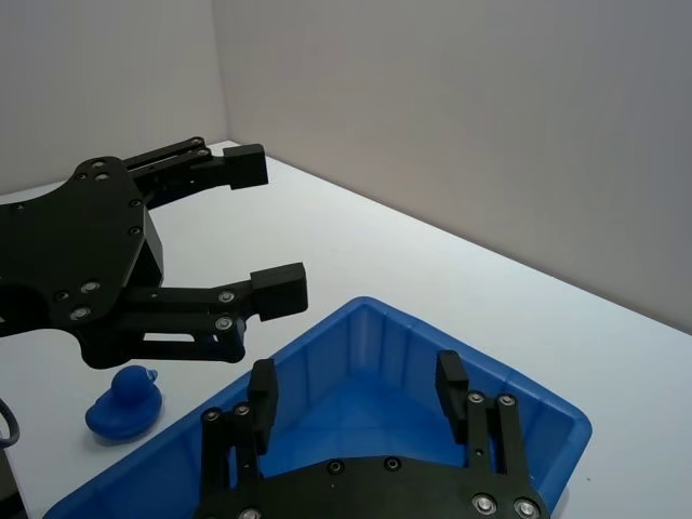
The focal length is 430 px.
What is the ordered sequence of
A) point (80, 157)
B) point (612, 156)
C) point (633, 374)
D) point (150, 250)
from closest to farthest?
point (150, 250) → point (633, 374) → point (612, 156) → point (80, 157)

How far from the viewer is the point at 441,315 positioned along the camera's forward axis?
0.425 metres

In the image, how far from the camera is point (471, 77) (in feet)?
1.499

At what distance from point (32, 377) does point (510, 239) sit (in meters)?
0.499

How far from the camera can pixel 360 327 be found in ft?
1.107

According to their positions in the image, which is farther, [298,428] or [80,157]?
[80,157]

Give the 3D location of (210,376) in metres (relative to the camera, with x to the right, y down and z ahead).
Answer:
(-0.113, 0.099, 0.361)

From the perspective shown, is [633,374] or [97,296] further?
[633,374]

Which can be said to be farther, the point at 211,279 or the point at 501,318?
the point at 211,279

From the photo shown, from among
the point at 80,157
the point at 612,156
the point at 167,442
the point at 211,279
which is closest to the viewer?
the point at 167,442

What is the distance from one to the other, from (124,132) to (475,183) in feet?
1.939

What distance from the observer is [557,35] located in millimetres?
385

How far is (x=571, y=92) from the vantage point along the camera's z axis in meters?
0.396

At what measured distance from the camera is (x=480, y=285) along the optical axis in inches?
18.26

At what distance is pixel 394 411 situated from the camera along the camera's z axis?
1.074ft

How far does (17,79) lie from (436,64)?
0.585 meters

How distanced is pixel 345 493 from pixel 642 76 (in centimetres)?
41.1

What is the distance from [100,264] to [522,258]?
0.467 meters

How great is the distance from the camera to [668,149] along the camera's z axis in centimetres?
36.2

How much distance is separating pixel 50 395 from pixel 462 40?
1.673 feet

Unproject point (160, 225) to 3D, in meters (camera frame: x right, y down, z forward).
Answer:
(-0.245, -0.046, 0.567)

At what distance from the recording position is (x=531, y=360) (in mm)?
376

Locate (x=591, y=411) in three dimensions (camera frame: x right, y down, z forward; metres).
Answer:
(0.195, 0.119, 0.331)
